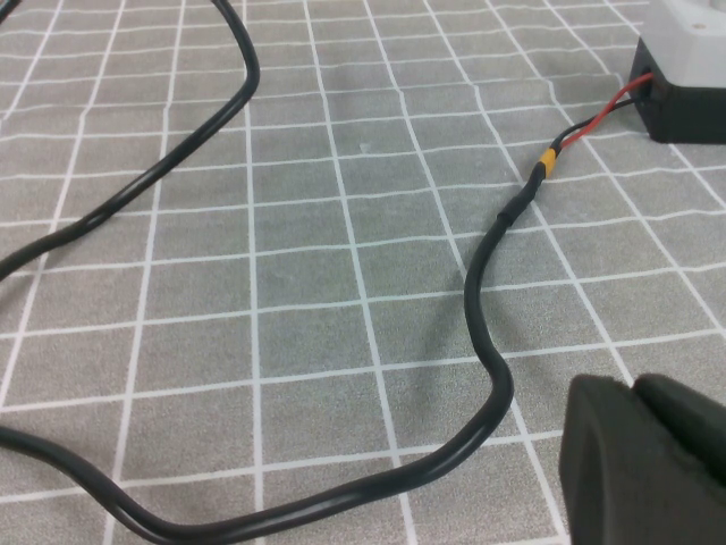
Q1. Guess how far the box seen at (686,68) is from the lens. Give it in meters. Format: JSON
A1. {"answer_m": 0.350}

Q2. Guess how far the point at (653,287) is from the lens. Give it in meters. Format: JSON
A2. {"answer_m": 0.295}

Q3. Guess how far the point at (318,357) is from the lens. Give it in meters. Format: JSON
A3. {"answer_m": 0.277}

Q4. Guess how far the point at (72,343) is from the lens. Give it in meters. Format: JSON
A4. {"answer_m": 0.292}

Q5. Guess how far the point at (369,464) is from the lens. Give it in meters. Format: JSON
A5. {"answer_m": 0.241}

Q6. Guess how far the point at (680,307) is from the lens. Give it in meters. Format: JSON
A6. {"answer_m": 0.285}

